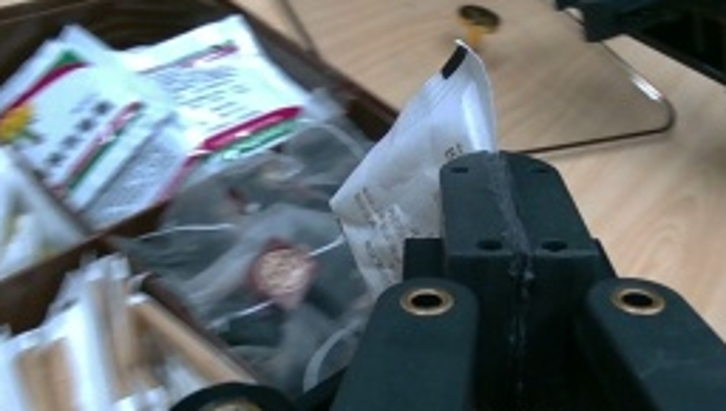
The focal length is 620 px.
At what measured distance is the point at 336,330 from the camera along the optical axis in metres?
0.20

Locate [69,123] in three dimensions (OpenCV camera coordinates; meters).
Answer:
(-0.118, -0.033, 0.270)

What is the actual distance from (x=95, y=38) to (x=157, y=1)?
0.04 meters

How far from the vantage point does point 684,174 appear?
388 mm

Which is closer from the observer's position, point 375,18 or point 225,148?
point 225,148

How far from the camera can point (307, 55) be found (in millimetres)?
302

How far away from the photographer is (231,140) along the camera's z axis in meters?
0.27

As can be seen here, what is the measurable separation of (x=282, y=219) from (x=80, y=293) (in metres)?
0.07

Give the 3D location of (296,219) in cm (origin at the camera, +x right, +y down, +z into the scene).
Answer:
(-2.3, 0.5, 22.5)

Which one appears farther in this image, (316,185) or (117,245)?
(316,185)

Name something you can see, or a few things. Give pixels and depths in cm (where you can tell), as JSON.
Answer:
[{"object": "white sachet", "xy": [409, 174]}, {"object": "tea bags", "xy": [262, 265], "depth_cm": 20.8}]

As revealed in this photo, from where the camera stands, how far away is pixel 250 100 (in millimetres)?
289

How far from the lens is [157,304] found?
201 mm

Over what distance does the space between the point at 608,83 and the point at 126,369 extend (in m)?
0.40

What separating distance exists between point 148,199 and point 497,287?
201mm

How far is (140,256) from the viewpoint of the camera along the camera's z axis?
213 mm

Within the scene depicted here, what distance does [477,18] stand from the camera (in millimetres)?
435

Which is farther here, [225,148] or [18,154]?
[225,148]
